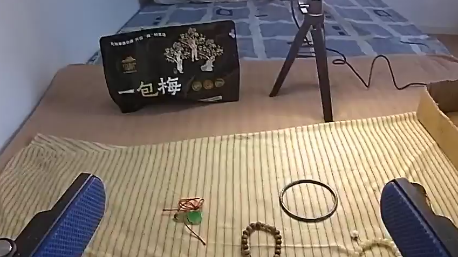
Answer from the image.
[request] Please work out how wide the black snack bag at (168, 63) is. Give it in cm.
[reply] 12.6 centimetres
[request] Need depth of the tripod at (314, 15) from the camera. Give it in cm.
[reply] 51.2 centimetres
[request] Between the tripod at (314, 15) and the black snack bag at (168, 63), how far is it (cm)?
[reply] 25.3 centimetres
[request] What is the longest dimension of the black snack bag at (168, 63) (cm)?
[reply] 23.2 centimetres
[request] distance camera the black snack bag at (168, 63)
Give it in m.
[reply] 0.548 metres
